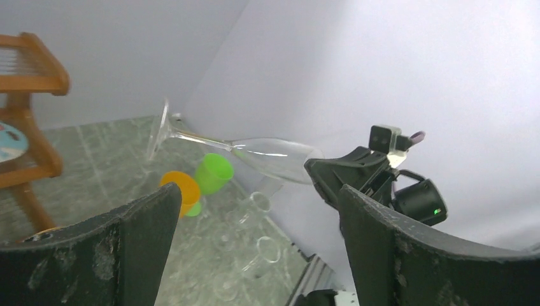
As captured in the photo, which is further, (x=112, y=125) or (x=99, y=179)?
(x=112, y=125)

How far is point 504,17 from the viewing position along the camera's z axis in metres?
0.60

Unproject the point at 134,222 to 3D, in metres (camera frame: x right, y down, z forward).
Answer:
(-0.048, 0.024, 0.098)

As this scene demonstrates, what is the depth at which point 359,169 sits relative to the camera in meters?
0.37

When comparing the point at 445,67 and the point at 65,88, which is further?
the point at 445,67

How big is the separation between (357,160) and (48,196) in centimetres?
59.1

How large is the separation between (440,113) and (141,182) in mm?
779

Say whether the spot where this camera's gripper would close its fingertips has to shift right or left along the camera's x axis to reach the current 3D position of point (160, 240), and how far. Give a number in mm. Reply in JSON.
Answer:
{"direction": "left", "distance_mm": 42}

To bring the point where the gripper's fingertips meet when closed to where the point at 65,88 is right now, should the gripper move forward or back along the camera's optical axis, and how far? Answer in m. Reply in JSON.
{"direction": "forward", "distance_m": 0.220}

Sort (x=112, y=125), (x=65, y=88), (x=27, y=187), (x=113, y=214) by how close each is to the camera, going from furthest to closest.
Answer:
(x=112, y=125)
(x=27, y=187)
(x=65, y=88)
(x=113, y=214)

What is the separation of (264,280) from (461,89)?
68.9cm

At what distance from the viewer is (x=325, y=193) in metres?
0.37

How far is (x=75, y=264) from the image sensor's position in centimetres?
6.9

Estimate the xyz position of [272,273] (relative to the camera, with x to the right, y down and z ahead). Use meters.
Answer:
(0.010, 0.331, 0.762)

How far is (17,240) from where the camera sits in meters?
0.46

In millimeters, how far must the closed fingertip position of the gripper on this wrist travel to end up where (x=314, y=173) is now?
211

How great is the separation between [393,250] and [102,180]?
705 millimetres

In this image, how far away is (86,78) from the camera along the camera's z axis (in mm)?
621

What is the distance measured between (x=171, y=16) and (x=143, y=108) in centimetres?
31.0

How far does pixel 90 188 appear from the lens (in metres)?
0.61

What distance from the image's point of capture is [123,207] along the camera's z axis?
0.343 feet

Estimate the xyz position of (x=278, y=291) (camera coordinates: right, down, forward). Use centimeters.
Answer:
(2.5, 36.6, 73.2)

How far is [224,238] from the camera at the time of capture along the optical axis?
746mm

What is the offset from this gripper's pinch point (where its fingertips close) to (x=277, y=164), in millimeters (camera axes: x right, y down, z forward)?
(16, -5, 195)

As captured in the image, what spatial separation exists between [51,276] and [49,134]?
2.447ft

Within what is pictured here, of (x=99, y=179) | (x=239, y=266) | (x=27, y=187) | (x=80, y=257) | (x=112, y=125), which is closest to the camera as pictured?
(x=80, y=257)
